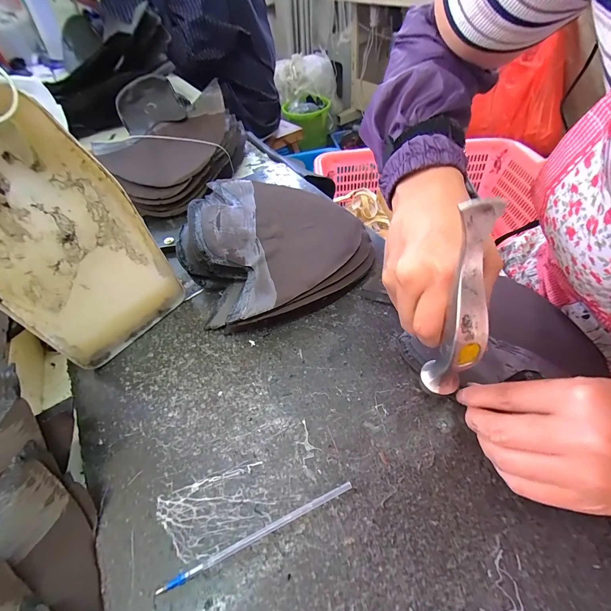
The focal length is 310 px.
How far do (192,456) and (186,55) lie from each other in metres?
0.96

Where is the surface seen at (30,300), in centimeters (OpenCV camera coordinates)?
(-19.8, -0.4, 22.2)

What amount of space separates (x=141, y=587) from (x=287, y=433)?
0.392 feet

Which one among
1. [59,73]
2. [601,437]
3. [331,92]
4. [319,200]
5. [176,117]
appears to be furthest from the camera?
[331,92]

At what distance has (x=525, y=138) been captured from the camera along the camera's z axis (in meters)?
1.17

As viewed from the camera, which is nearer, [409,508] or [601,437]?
[601,437]

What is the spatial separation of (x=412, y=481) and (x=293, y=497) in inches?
3.12

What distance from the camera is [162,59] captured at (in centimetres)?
60.3

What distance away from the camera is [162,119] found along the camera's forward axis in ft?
1.48

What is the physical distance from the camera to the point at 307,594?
0.571 ft

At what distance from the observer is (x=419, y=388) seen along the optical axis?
24.3 centimetres

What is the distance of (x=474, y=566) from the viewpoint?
0.17 meters

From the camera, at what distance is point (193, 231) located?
293 mm

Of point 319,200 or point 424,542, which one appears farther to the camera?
point 319,200

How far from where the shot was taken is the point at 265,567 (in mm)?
183

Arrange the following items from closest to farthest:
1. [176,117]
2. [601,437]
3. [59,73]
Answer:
[601,437] < [176,117] < [59,73]

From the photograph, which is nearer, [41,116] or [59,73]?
[41,116]

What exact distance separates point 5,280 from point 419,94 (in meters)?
0.33

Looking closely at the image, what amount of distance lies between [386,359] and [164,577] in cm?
20.6

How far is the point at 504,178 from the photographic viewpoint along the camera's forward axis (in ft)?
2.58

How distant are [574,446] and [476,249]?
0.11 m

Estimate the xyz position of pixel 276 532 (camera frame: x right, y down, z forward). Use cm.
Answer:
(-1.8, 14.2, 19.2)

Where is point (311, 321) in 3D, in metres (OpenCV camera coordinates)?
(0.005, 0.015, 0.293)
